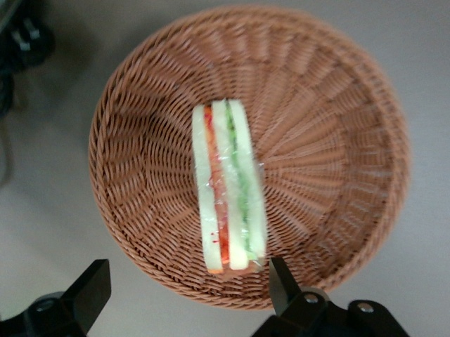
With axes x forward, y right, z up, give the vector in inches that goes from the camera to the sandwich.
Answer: (8.3, 0.1, -0.5)
